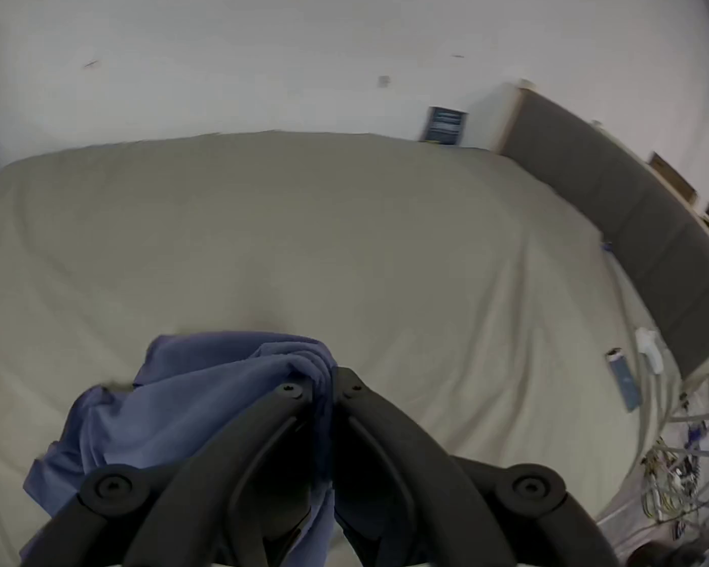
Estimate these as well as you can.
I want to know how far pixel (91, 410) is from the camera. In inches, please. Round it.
~9 in.
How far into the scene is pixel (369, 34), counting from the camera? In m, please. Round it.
~0.68 m.
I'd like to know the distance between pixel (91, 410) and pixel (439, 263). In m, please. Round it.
~0.59 m.
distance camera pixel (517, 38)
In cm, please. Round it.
~78 cm.
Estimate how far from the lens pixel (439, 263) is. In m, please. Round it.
~0.54 m.
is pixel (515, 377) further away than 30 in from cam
Nope.
